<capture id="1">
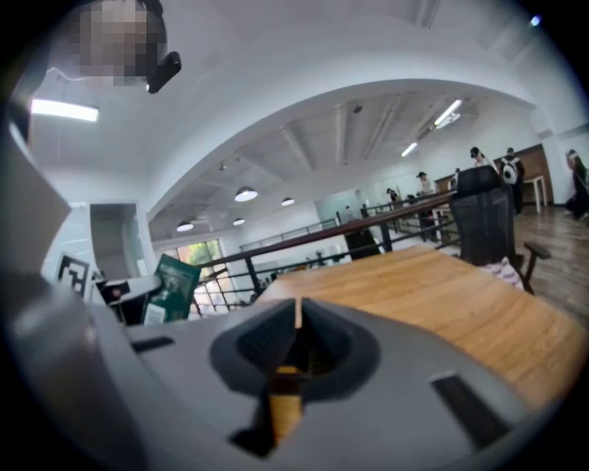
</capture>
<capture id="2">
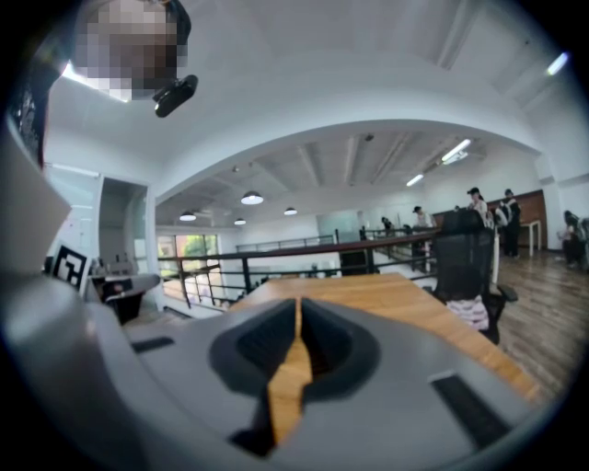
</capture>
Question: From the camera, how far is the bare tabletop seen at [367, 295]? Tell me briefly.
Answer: 2.1 feet, roughly.

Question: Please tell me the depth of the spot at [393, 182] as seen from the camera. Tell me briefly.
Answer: Roughly 17.9 feet.

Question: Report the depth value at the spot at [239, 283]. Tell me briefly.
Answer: Looks like 18.6 feet.

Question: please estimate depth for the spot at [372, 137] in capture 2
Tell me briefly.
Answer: 7.4 feet from the camera.

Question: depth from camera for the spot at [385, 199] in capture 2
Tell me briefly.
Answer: About 18.3 feet.

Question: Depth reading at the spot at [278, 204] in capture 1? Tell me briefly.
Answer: The spot at [278, 204] in capture 1 sits about 21.9 feet away.

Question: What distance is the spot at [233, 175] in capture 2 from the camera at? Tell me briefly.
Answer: Depth: 14.9 feet.

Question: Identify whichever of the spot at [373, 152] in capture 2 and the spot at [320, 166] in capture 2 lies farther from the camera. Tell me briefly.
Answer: The spot at [320, 166] in capture 2, I'd say.

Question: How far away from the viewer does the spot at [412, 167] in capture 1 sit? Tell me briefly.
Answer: It's roughly 15.7 feet from the lens.

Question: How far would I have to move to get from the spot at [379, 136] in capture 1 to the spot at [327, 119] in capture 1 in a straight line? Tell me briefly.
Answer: They're about 6.9 feet apart.

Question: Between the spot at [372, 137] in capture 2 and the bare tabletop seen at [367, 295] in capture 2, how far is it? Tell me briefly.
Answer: Just about 9.7 feet.

